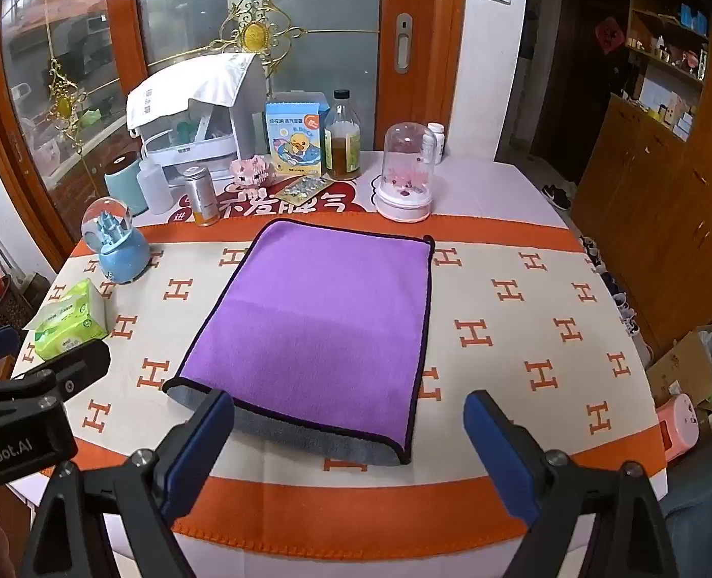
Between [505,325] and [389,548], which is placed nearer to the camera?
[389,548]

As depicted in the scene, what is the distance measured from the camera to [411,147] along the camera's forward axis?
0.464m

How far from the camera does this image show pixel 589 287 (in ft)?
1.521

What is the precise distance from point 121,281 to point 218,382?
0.946 ft

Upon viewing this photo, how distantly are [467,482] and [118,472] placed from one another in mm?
321

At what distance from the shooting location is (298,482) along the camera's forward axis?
270mm

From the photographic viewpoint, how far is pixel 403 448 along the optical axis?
29.3cm

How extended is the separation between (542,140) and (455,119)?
8.966 feet

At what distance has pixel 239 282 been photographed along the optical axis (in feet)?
1.437

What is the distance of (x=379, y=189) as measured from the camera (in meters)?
0.546

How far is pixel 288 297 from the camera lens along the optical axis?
422mm

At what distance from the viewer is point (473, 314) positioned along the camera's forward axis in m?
0.419

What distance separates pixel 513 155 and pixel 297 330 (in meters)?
3.170

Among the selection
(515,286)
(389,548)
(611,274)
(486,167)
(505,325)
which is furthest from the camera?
(611,274)

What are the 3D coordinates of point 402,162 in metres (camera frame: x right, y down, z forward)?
(0.078, -0.212, 0.487)

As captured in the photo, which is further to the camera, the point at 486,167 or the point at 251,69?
the point at 486,167

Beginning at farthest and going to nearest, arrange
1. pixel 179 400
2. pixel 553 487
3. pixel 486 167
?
pixel 486 167 → pixel 179 400 → pixel 553 487

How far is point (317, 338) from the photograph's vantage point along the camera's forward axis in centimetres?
38.2

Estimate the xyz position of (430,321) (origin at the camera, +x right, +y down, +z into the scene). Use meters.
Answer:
(0.100, 0.043, 0.409)

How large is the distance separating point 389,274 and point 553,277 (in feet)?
0.991

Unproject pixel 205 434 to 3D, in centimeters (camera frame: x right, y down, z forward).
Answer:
(-5.1, 4.9, 8.8)

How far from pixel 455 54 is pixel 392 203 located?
45.5 centimetres

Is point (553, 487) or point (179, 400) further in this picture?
point (179, 400)
